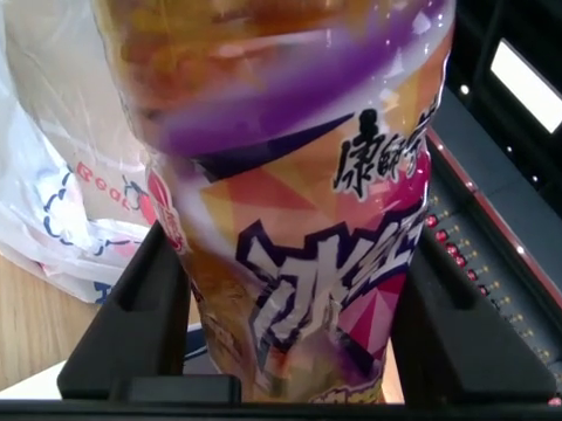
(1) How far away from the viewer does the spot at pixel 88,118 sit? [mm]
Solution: approx. 329 mm
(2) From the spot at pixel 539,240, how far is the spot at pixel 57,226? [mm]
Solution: approx. 2512 mm
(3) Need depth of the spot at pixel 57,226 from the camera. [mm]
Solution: approx. 173 mm
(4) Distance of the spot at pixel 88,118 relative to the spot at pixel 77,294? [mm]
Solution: approx. 197 mm
